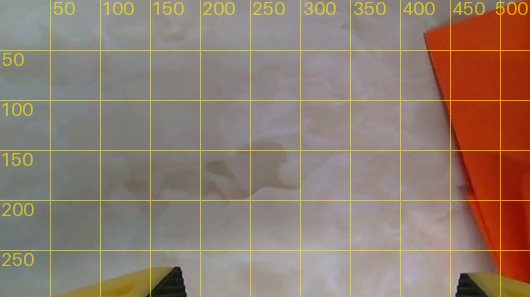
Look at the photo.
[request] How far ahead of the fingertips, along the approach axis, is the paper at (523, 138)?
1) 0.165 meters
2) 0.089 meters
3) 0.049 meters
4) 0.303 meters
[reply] 1) 0.165 meters
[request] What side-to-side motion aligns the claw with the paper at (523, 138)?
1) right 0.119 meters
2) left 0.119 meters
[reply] 1) right 0.119 meters
